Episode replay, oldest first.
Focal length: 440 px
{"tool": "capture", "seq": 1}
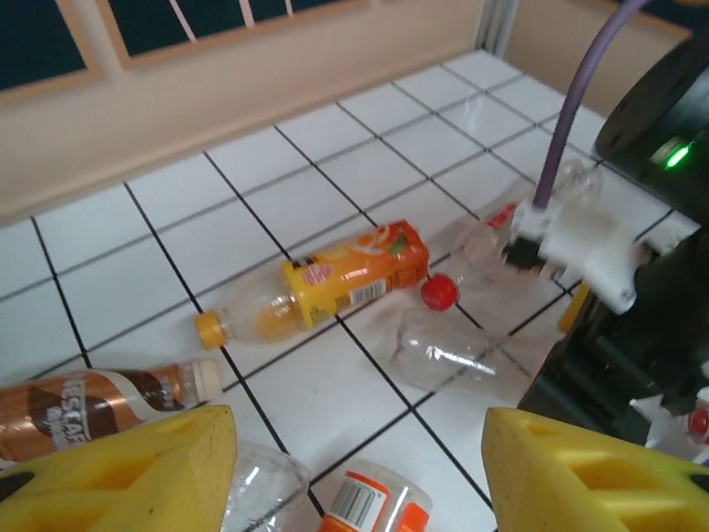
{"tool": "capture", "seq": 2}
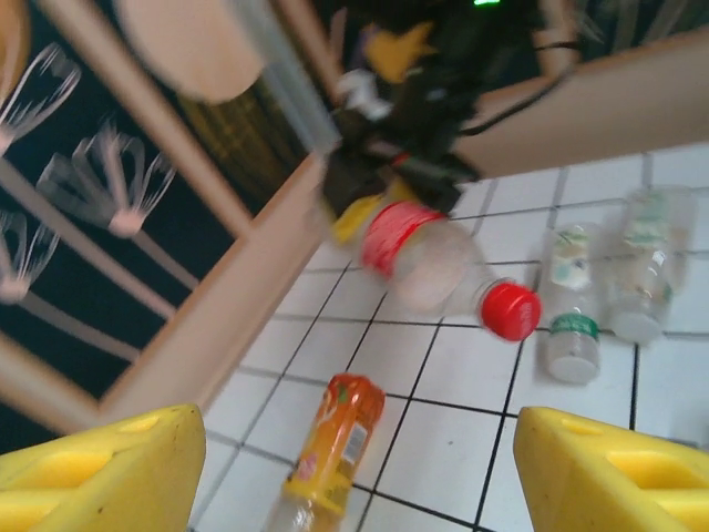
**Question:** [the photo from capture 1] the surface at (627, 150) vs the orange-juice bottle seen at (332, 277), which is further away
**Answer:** the orange-juice bottle seen at (332, 277)

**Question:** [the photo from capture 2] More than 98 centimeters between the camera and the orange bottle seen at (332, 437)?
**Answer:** no

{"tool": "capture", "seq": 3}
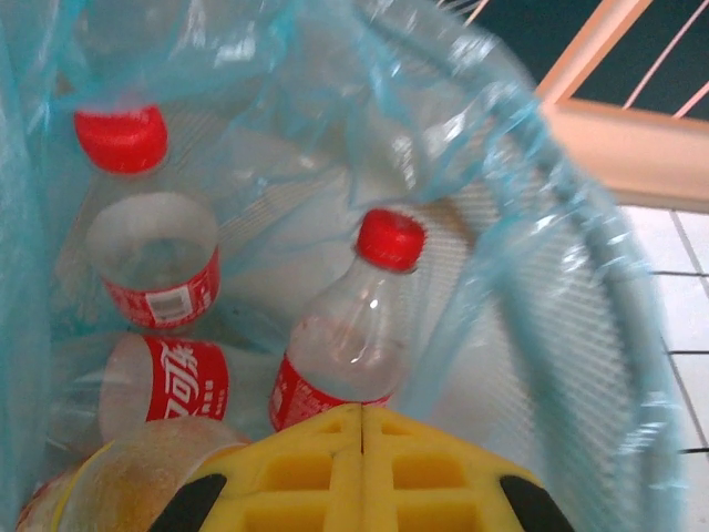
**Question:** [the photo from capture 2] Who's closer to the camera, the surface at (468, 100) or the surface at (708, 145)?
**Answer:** the surface at (468, 100)

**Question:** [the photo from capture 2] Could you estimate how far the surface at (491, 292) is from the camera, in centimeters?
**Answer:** about 23.8 centimeters

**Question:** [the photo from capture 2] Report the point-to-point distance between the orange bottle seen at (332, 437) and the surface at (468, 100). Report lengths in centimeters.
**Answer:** about 30.4 centimeters

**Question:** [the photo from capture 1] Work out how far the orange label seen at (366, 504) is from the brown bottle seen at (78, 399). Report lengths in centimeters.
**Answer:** about 20.3 centimeters

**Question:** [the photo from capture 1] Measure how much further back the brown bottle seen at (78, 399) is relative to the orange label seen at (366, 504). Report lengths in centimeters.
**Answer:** about 4.1 centimeters

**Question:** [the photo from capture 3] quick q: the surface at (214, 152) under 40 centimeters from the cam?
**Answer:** yes

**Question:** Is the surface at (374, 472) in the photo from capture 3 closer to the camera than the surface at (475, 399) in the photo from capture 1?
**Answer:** yes

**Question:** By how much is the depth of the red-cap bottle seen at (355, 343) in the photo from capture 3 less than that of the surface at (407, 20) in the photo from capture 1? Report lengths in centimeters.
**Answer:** 45.3 centimeters

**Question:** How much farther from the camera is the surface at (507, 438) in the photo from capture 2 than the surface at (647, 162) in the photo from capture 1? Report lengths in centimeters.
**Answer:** 22.1 centimeters

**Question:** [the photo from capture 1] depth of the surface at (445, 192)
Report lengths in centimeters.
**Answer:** about 51.0 centimeters

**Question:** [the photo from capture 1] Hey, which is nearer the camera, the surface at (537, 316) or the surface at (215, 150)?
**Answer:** the surface at (537, 316)

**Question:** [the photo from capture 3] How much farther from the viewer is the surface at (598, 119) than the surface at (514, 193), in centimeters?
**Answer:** about 34.4 centimeters

